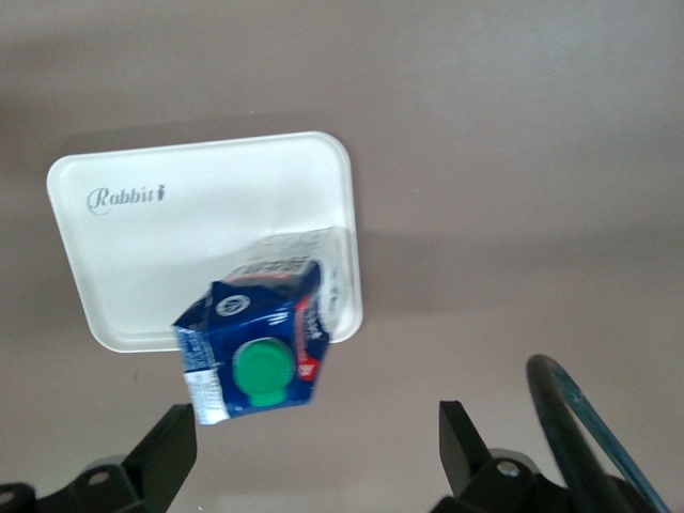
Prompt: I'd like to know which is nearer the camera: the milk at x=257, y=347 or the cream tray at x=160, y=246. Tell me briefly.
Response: The milk is in front.

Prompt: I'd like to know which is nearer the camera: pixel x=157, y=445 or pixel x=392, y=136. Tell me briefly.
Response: Pixel x=157, y=445 is in front.

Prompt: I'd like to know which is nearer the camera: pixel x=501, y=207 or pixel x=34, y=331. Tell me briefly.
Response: Pixel x=501, y=207 is in front.

